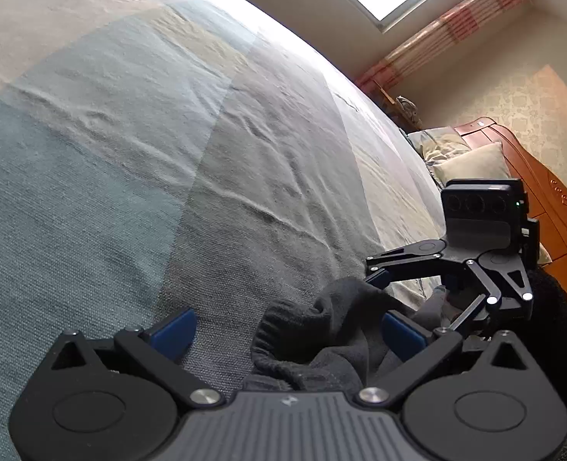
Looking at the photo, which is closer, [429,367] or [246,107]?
[429,367]

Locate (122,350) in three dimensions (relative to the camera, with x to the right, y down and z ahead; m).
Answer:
(-0.052, 0.038, 0.077)

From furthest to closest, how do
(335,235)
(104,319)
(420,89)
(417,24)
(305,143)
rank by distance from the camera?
(420,89), (417,24), (305,143), (335,235), (104,319)

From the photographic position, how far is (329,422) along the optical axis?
0.163 feet

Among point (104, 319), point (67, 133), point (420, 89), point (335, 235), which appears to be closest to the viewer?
point (104, 319)

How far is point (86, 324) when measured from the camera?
0.332 feet

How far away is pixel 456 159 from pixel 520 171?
0.484 meters

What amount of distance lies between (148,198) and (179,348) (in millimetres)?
92

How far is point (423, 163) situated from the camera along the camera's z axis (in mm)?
1346

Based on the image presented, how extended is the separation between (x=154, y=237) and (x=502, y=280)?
0.787 feet

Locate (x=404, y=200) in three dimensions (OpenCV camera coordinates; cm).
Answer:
(25.9, -6.6, 57.9)

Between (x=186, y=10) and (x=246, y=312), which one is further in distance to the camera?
(x=186, y=10)

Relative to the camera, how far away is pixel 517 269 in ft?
0.553

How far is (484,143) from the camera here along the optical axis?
4.691 ft

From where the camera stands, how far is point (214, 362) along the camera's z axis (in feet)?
0.445

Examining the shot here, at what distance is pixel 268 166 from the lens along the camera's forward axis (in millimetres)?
271

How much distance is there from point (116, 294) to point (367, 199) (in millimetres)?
360

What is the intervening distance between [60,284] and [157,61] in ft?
0.803

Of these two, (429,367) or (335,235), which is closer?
(429,367)

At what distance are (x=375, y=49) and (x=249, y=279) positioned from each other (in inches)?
100.30

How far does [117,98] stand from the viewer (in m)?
0.180

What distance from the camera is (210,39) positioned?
0.367 meters

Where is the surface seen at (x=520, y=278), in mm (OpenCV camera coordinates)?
(177, 33, 158)
